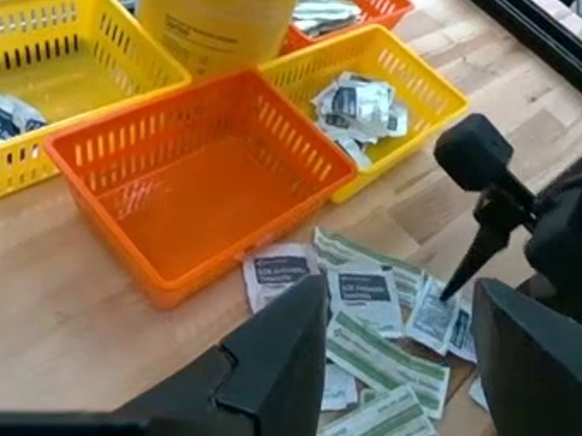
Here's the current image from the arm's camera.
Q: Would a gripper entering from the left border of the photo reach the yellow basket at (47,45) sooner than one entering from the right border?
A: yes
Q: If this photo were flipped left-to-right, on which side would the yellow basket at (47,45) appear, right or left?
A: right
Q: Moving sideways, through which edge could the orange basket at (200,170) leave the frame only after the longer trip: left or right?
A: right
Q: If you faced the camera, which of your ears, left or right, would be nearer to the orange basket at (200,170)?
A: right
